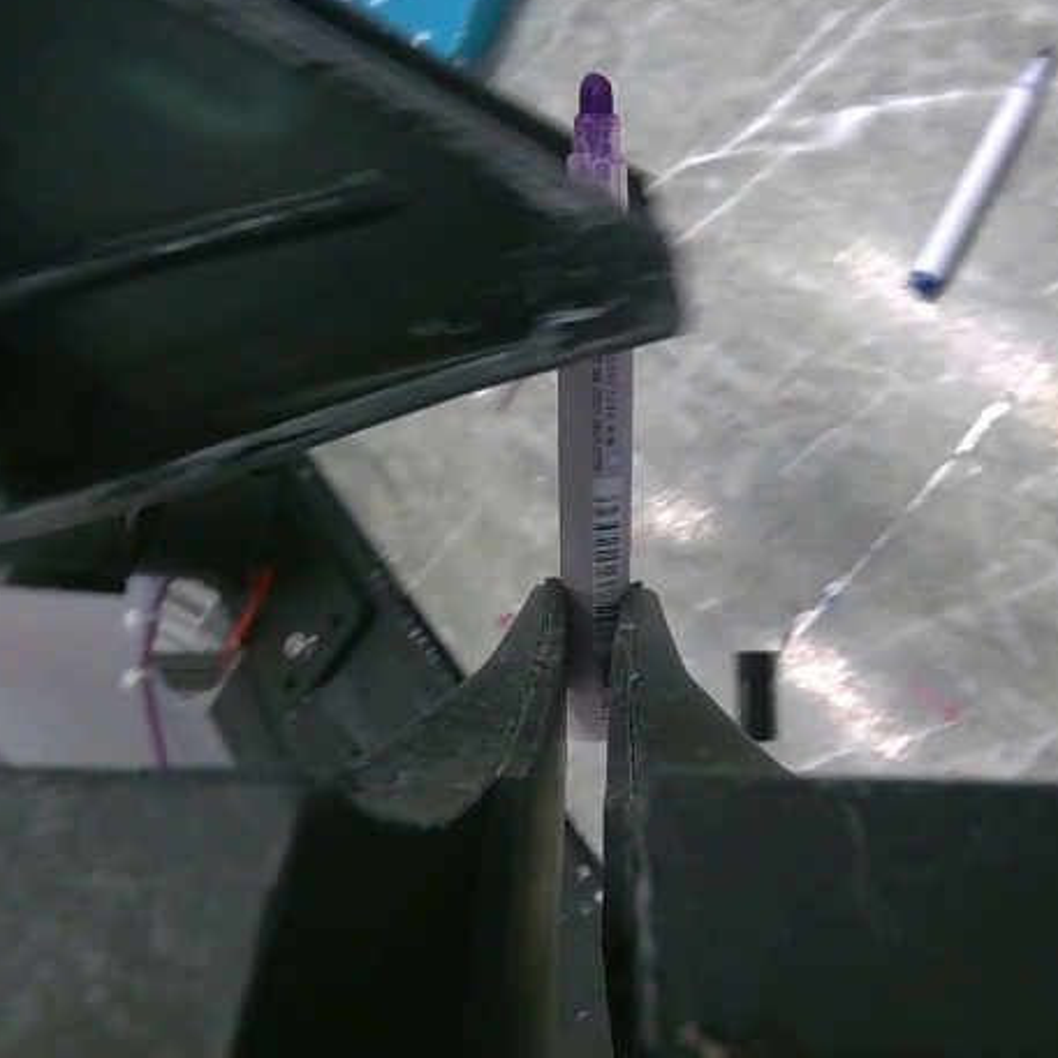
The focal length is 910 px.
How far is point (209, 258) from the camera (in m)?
0.10
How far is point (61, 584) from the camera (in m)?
0.35
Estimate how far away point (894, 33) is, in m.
0.33
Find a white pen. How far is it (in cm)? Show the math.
Location: (938, 260)
Endpoints: (920, 294), (1049, 46)
Apparent span = √((1049 − 920)² + (294 − 46)²) = 280 px
Real span ≈ 8.9 cm
Distance from the camera = focal length × real span / apparent span = 910 × 8.9 / 280 = 28.9 cm
